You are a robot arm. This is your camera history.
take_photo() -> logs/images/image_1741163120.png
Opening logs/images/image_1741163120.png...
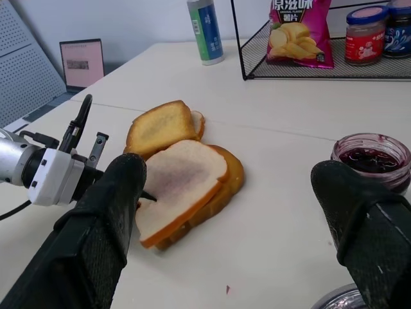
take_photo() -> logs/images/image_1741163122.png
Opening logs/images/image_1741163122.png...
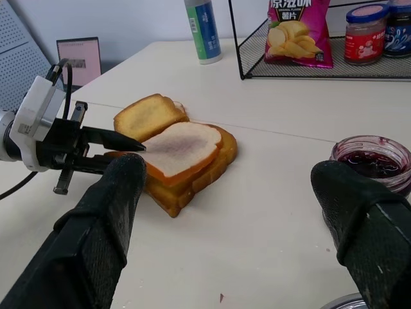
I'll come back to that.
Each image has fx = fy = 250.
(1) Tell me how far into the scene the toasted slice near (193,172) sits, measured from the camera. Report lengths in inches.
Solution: 11.4 inches.
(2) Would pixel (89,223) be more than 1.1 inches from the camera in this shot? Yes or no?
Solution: Yes.
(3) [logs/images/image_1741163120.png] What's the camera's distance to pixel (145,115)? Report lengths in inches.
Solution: 17.2 inches.
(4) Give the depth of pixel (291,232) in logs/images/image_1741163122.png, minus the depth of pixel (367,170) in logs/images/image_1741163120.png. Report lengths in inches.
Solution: 1.7 inches.
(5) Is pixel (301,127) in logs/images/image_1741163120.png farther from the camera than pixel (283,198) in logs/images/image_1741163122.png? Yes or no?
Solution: Yes.
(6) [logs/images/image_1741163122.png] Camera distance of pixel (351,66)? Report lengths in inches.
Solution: 17.1 inches.
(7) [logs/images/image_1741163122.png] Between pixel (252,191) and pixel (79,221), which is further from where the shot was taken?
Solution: Pixel (252,191).
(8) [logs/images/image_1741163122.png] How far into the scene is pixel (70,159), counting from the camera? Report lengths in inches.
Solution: 10.7 inches.
